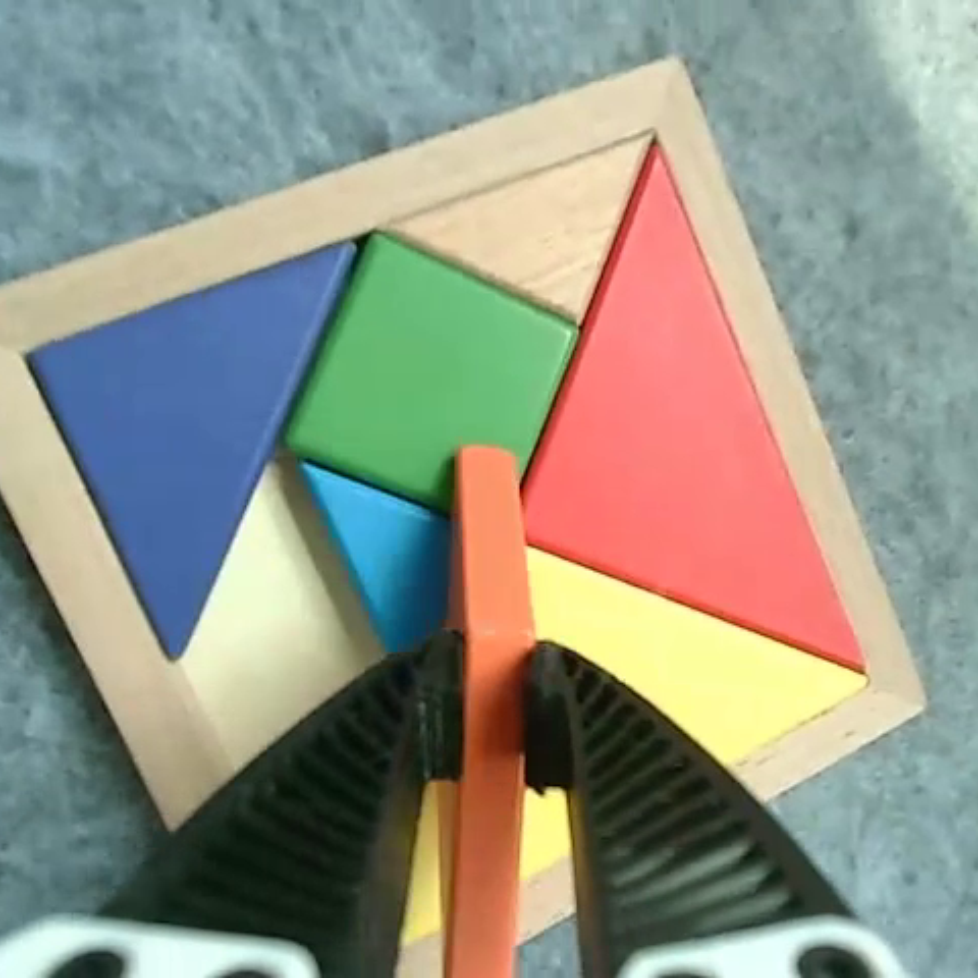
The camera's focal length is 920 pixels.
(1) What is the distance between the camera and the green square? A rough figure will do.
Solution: 0.14 metres
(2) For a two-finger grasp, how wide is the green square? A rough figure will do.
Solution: 0.04 metres
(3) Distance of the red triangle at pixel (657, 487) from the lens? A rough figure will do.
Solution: 0.15 metres
